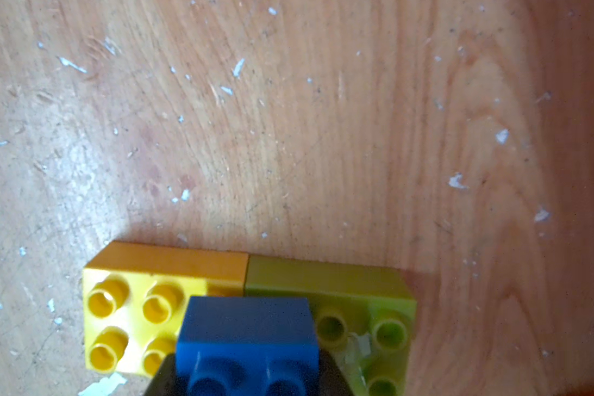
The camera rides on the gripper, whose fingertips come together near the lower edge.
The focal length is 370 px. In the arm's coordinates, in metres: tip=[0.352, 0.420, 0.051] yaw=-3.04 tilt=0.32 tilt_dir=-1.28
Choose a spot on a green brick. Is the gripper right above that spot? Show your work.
Green brick: pixel (362, 301)
Where the gripper would land: (251, 375)
Gap right in the picture ~ 0.032 m
Gap up in the picture ~ 0.014 m
Picture right, in the arm's axes = (cos(yaw), sin(yaw)) = (cos(-3.04), sin(-3.04)) = (-0.995, -0.101)
Picture up, in the arm's axes = (-sin(yaw), cos(yaw)) = (0.101, -0.995)
Move = gap right * picture right + gap up * picture up = 0.032 * (-0.995, -0.101) + 0.014 * (0.101, -0.995) = (-0.030, -0.017) m
Target = tip + move = (0.352, 0.420) + (-0.030, -0.017) = (0.322, 0.403) m
Distance to move = sqrt((-0.030)**2 + (-0.017)**2) = 0.034 m
Lined up (within 0.02 m)? 0.034 >= 0.02, so no
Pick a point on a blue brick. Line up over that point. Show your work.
Blue brick: pixel (246, 348)
Where the gripper would land: (251, 375)
Gap right in the picture ~ 0.000 m
Gap up in the picture ~ 0.017 m
Picture right, in the arm's axes = (cos(yaw), sin(yaw)) = (cos(-3.04), sin(-3.04)) = (-0.995, -0.101)
Picture up, in the arm's axes = (-sin(yaw), cos(yaw)) = (0.101, -0.995)
Move = gap right * picture right + gap up * picture up = 0.000 * (-0.995, -0.101) + 0.017 * (0.101, -0.995) = (0.002, -0.017) m
Target = tip + move = (0.352, 0.420) + (0.002, -0.017) = (0.354, 0.403) m
Distance to move = sqrt(0.002**2 + (-0.017)**2) = 0.017 m
Lined up already (within 0.02 m)? 0.017 < 0.02, so yes
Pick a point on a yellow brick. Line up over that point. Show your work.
Yellow brick: pixel (141, 283)
Where the gripper would land: (251, 375)
Gap right in the picture ~ -0.034 m
Gap up in the picture ~ 0.016 m
Picture right, in the arm's axes = (cos(yaw), sin(yaw)) = (cos(-3.04), sin(-3.04)) = (-0.995, -0.101)
Picture up, in the arm's axes = (-sin(yaw), cos(yaw)) = (0.101, -0.995)
Move = gap right * picture right + gap up * picture up = -0.034 * (-0.995, -0.101) + 0.016 * (0.101, -0.995) = (0.035, -0.012) m
Target = tip + move = (0.352, 0.420) + (0.035, -0.012) = (0.387, 0.408) m
Distance to move = sqrt(0.035**2 + (-0.012)**2) = 0.037 m
Lined up already (within 0.02 m)? 0.037 >= 0.02, so no
